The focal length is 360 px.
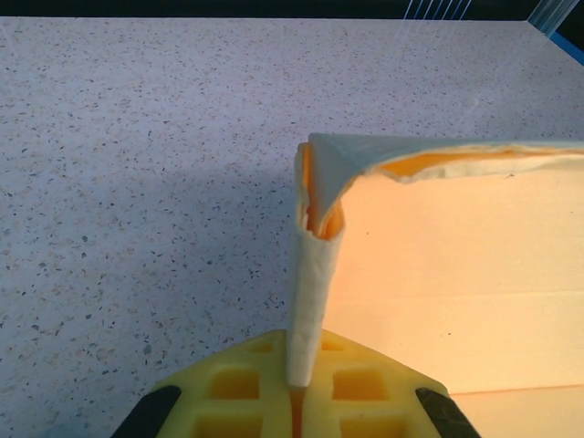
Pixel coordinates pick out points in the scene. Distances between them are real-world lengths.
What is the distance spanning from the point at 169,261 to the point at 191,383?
0.17m

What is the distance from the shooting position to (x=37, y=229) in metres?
0.22

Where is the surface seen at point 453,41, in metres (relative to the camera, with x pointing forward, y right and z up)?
(0.489, 0.224, 0.246)

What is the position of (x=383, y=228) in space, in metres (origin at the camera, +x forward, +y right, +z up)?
(0.125, 0.032, -0.004)

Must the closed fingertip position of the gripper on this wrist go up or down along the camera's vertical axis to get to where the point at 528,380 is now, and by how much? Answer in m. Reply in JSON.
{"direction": "down", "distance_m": 0.038}

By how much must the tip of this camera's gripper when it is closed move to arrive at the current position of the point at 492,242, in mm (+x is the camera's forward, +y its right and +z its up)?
(39, 74, 25)

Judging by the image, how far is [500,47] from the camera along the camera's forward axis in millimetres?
507

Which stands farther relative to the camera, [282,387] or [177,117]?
[177,117]

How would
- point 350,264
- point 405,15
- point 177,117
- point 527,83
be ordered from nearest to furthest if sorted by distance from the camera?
point 350,264 < point 177,117 < point 527,83 < point 405,15

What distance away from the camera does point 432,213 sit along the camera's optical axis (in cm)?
12.4

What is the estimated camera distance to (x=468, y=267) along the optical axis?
0.14m

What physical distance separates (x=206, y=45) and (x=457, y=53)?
0.33 m

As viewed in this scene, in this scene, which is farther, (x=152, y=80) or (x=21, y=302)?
(x=152, y=80)

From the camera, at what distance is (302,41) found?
1.350 ft

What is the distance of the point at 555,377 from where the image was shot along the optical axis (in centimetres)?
15.8

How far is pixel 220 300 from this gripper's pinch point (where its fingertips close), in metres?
0.14

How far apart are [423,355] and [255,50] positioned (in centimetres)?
34.8

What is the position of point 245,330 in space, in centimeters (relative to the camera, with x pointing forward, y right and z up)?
(21.1, -2.7, -6.7)

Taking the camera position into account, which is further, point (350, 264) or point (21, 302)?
point (21, 302)

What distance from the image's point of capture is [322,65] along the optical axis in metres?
0.39

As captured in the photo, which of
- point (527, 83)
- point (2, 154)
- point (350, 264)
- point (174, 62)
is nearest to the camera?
point (350, 264)

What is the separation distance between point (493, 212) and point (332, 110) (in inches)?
9.70

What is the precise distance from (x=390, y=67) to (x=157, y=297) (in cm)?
36.1

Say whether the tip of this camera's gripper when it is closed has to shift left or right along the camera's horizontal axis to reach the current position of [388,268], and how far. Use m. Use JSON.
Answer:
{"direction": "right", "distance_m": 0.034}

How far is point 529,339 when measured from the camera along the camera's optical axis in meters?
0.15

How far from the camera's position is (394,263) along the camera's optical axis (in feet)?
0.43

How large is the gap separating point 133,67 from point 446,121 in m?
0.32
